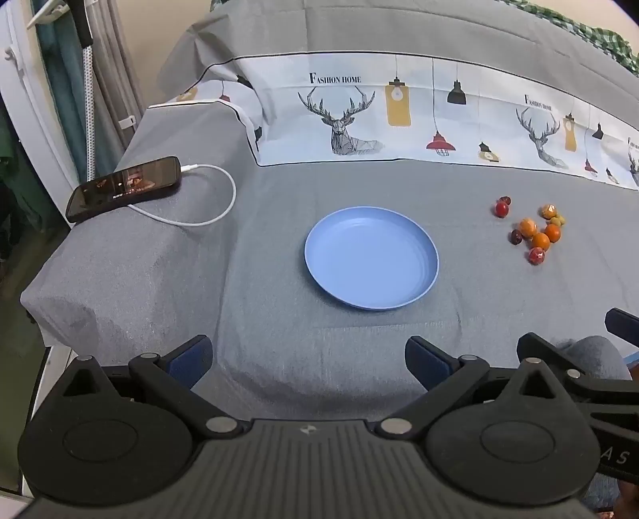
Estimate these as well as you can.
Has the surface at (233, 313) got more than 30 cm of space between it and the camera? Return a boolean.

true

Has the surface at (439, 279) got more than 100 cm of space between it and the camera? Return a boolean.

false

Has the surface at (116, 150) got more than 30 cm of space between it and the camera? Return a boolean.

true

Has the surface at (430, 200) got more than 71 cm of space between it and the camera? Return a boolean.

false

